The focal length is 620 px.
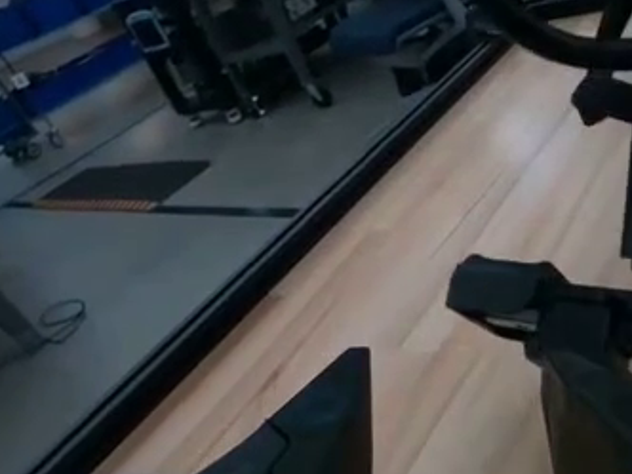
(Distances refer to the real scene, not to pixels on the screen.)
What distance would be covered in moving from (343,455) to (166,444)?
0.304 m

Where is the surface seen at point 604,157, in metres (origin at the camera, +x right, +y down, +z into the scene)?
(0.197, -0.056, 0.398)

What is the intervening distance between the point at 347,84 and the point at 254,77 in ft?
1.875

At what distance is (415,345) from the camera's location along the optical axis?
32.4 cm

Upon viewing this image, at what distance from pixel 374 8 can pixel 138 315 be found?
1488 millimetres

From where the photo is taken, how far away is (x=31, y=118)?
201.11 inches

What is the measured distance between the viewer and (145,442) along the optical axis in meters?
0.358

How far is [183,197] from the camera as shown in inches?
129.65

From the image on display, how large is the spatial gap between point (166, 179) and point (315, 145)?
955mm

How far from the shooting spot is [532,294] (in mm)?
184

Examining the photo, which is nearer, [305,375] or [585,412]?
[585,412]

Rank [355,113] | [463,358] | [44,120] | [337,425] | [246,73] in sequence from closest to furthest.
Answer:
[337,425], [463,358], [355,113], [246,73], [44,120]

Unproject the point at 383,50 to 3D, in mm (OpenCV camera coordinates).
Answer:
(258, -691, 2326)

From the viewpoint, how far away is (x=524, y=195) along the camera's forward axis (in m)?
0.403

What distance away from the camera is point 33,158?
5114 millimetres

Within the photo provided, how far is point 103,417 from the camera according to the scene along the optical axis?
0.372 metres

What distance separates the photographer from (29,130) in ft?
16.727

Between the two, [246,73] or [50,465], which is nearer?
[50,465]

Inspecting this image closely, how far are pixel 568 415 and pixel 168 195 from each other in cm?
341.7

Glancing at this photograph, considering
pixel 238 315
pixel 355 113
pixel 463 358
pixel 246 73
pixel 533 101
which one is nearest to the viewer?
pixel 463 358

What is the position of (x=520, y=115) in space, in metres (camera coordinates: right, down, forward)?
(0.175, -0.105, 0.512)

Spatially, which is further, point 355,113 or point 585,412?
point 355,113

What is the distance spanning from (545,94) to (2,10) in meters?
5.086
